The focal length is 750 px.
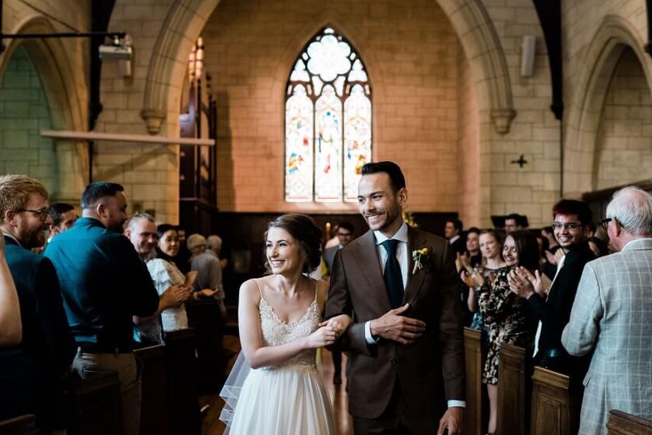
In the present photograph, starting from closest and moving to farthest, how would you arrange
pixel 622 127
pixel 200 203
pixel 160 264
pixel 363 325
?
pixel 363 325
pixel 160 264
pixel 622 127
pixel 200 203

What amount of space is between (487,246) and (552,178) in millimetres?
5934

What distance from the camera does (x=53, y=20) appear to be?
9.08 metres

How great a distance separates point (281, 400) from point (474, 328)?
2.34 meters

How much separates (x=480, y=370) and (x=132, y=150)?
7.14 m

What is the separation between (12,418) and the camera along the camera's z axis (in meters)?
2.09

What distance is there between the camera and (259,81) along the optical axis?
49.6 ft

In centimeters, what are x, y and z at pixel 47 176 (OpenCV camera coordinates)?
(-363, -53, 988)

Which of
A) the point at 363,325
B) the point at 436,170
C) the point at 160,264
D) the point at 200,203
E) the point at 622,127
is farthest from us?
the point at 436,170

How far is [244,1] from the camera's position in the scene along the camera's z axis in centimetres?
1513

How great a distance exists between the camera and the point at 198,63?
1244 cm

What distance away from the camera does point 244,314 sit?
8.71ft

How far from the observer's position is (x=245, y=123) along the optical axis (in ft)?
49.5

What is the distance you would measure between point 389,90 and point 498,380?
11569mm

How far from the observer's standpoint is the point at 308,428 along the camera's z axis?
8.54 ft

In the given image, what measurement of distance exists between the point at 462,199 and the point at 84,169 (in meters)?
7.08

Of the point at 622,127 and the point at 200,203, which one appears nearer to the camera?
the point at 622,127

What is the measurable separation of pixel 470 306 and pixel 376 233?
9.49 feet

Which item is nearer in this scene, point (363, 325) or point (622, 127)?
point (363, 325)

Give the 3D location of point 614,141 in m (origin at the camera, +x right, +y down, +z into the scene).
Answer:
(3.94, -1.04, 10.20)

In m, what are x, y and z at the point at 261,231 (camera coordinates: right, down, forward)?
(-1.27, 0.27, 14.80)

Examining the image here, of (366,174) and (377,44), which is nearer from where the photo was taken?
(366,174)

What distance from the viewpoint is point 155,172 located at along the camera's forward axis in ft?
33.9
